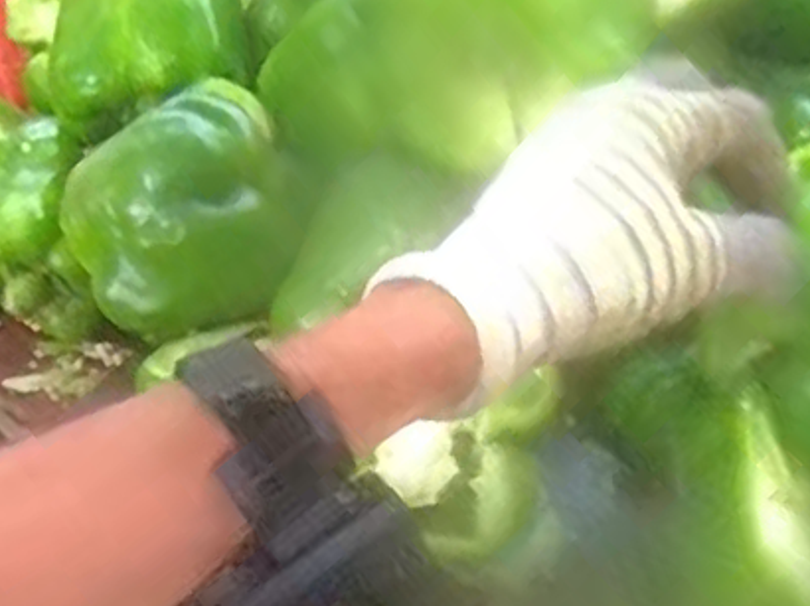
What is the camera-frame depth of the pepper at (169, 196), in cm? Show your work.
Opposite edges: (88, 285), (298, 168)
Physical size parallel to the image plane ≈ 10.6 cm
Size in pixels = √((298 - 88)² + (285 - 168)²) = 240 px
Focal length ≈ 1120 px
Depth = focal length · physical size / size in pixels = 1120 · 10.6 / 240 = 49.5 cm
